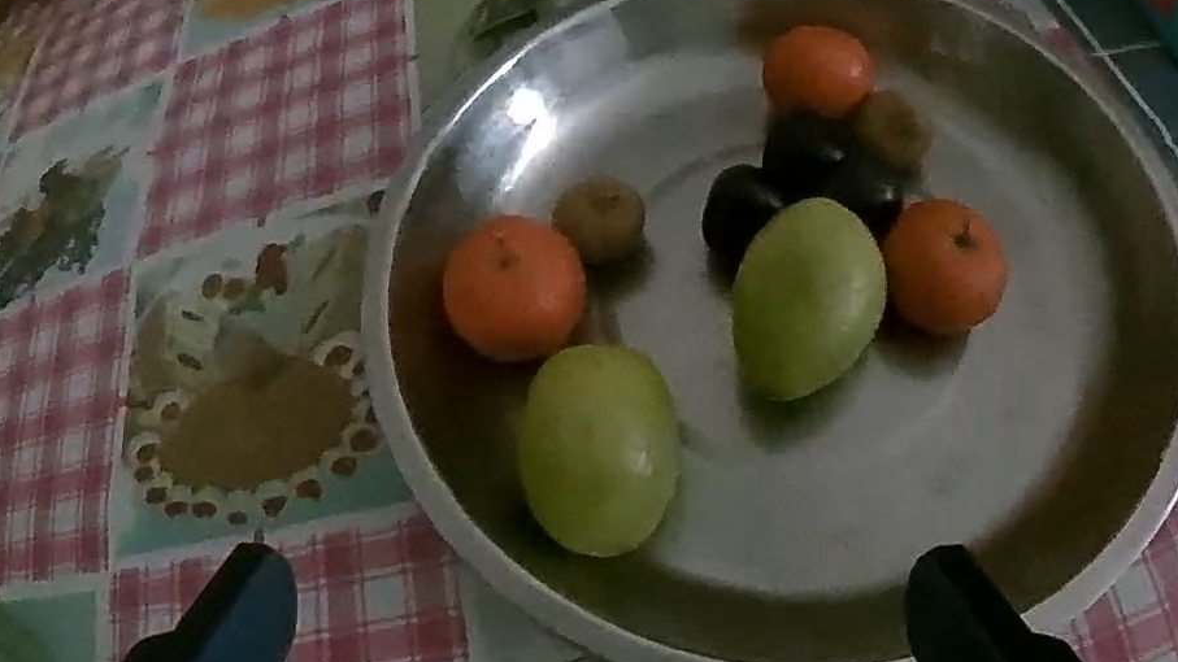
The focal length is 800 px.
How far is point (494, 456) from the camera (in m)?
0.21
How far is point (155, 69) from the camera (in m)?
0.35
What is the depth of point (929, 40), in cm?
24.7
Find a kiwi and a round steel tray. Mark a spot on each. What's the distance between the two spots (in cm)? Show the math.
Kiwi: pixel (601, 210), depth ≈ 22.9 cm
Round steel tray: pixel (1042, 439), depth ≈ 19.3 cm
Offset in the image plane ≈ 13.7 cm
Depth offset = 22.9 − 19.3 = 3.6 cm
Distance = √(offset in the image plane² + depth offset²) = √(13.7² + 3.6²) = 14.2 cm
